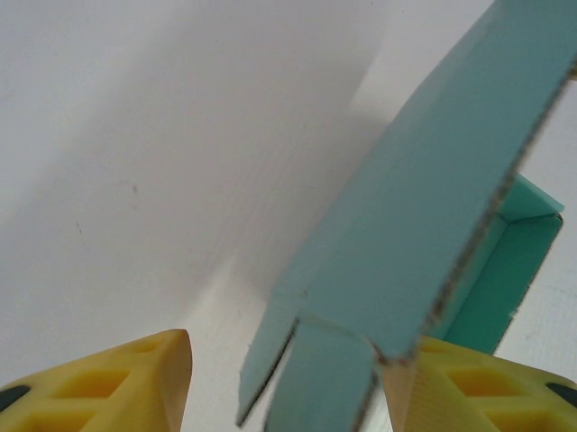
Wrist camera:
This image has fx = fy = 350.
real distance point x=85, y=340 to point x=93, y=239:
5.7 centimeters
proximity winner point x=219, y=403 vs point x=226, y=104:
point x=219, y=403
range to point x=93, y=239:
20.9 centimeters
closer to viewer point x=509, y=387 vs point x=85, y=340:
point x=509, y=387
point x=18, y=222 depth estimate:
20.5 centimeters
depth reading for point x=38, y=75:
22.2 centimeters
